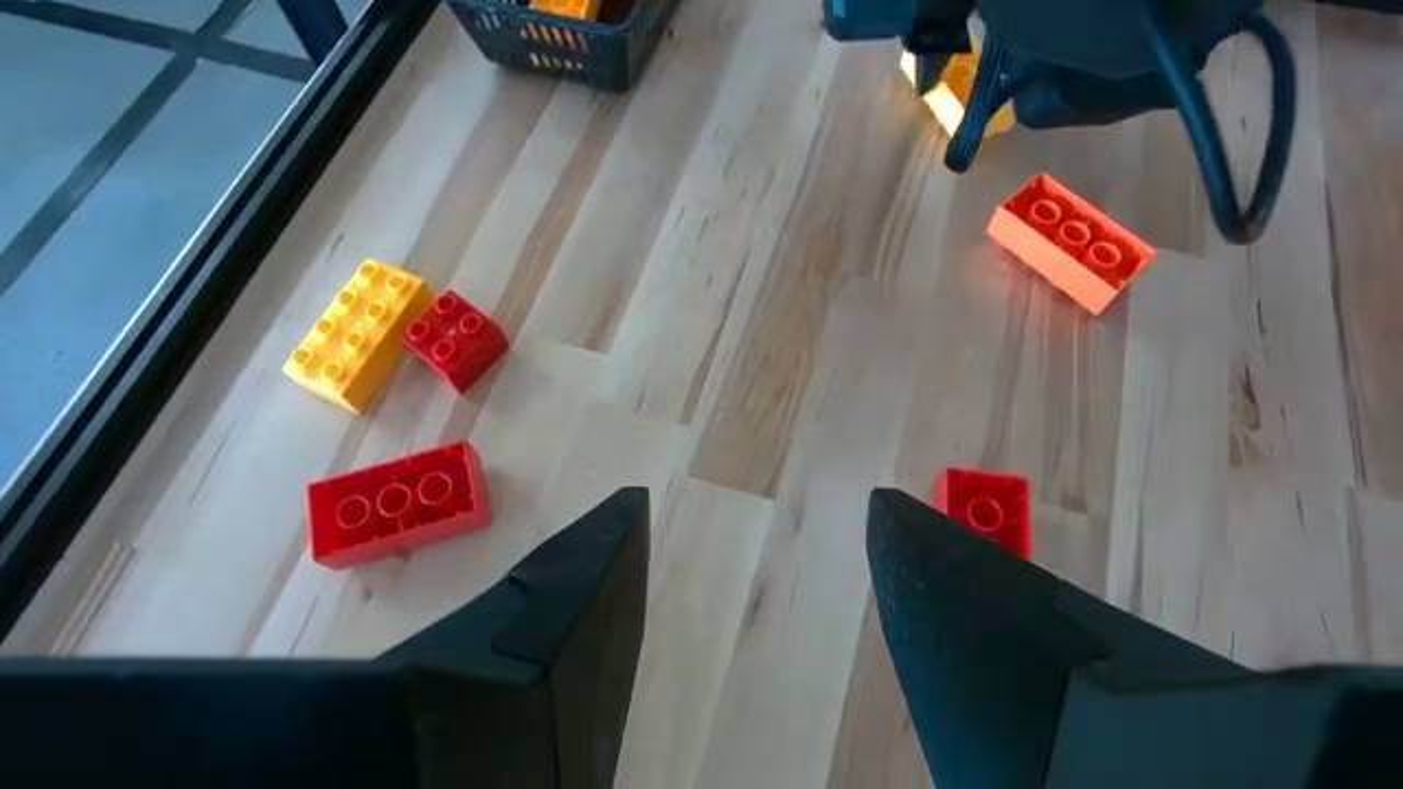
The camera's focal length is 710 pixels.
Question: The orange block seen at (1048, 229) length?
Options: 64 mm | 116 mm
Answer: 64 mm

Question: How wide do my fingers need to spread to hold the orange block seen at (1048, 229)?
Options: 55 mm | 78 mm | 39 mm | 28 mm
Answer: 39 mm

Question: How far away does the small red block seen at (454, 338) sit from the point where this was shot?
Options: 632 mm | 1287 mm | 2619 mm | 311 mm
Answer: 311 mm

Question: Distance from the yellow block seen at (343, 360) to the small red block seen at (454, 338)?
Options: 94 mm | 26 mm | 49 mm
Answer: 49 mm

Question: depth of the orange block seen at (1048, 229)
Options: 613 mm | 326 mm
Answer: 326 mm

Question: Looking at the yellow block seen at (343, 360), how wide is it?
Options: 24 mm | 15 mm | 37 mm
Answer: 37 mm

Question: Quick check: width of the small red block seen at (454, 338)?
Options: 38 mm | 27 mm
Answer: 38 mm

